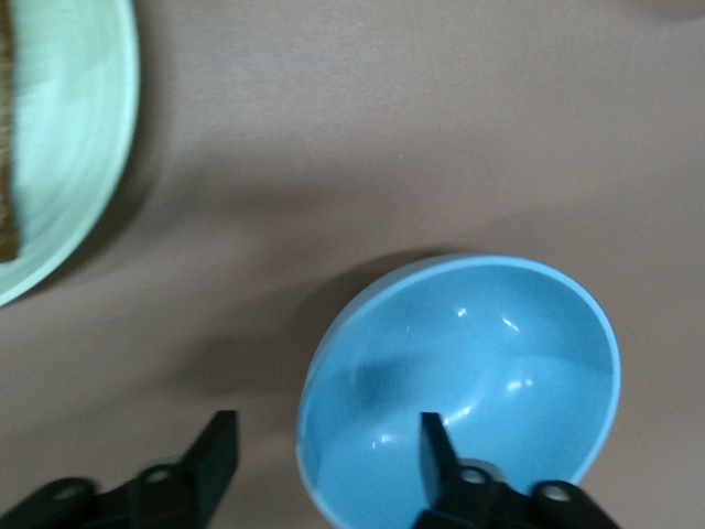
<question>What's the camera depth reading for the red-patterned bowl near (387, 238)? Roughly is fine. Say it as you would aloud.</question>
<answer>Not found</answer>
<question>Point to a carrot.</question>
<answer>No carrot visible</answer>
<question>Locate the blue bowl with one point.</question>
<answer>(484, 365)</answer>
